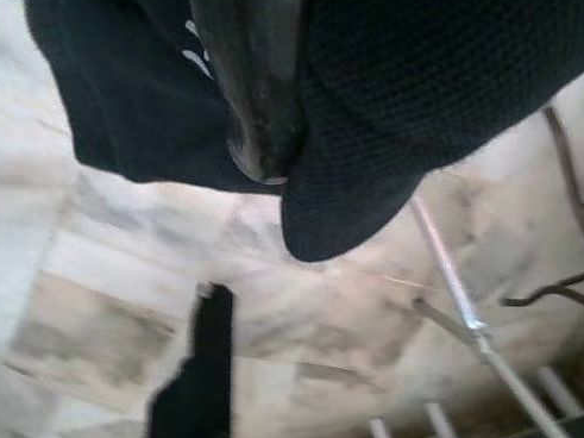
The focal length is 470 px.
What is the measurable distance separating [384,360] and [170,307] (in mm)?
615

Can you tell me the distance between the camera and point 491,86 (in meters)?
0.067

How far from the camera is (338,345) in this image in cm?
119.4

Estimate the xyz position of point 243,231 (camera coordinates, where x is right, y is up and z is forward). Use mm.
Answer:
(-92, -23, 904)

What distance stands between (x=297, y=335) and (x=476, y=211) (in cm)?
49.6

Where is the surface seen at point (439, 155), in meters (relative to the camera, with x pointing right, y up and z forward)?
(0.021, 0.009, 0.065)

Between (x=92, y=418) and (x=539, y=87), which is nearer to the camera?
(x=539, y=87)

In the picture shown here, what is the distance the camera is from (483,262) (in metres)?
1.118

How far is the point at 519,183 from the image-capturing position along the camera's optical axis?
0.977 m

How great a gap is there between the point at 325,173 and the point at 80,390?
1184mm

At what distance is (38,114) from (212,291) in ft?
1.341

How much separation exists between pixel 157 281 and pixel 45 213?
0.783 feet

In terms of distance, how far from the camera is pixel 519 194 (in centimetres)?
99.7

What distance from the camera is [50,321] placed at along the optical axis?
36.96 inches

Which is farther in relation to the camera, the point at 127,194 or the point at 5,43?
the point at 127,194

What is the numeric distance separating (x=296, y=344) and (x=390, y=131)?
113.2 cm

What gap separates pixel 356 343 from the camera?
3.950ft

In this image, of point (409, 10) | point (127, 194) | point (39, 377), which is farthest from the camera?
point (39, 377)

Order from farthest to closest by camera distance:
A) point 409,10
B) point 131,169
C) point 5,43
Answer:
1. point 5,43
2. point 131,169
3. point 409,10

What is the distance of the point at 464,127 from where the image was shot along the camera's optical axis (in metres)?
0.068

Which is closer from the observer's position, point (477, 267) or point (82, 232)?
point (82, 232)

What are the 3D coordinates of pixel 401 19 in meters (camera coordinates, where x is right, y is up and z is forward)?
(0.016, 0.029, 0.067)

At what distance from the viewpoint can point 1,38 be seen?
63.6cm
